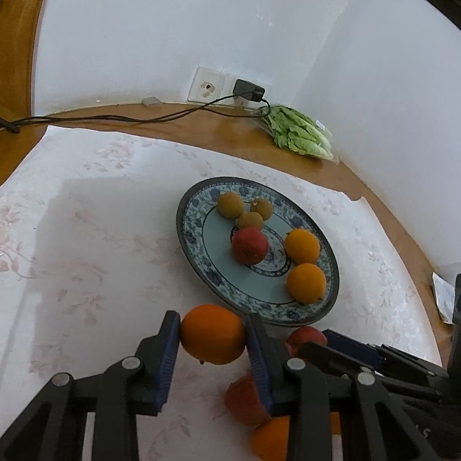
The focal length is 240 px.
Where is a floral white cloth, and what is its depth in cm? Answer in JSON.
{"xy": [73, 266], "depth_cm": 15.4}
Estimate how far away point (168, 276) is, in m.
0.178
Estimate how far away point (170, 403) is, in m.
0.124
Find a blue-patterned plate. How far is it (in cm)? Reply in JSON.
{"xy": [251, 289], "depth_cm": 19.2}
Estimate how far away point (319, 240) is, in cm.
25.4
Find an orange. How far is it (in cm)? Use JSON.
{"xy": [212, 334], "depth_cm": 10.4}
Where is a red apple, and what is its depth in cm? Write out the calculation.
Position in the image: (249, 243)
Opposite edges: (243, 228), (255, 264)
Size in pixels = √((255 − 243)² + (264 − 228)²) = 38 px
Physical size ≈ 3.1 cm
Distance from the camera = focal length × physical size ÷ size in pixels = 240 × 3.1 ÷ 38 = 19.6 cm
